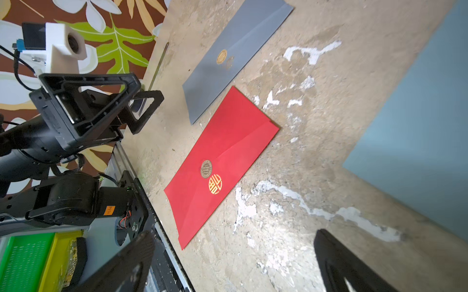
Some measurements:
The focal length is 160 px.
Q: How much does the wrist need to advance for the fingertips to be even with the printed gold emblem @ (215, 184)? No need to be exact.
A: 12 centimeters.
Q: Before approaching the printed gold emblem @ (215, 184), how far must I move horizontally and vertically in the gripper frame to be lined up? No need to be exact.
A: 3 centimeters to the left; 6 centimeters down.
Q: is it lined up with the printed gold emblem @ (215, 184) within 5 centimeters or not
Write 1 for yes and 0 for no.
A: 0
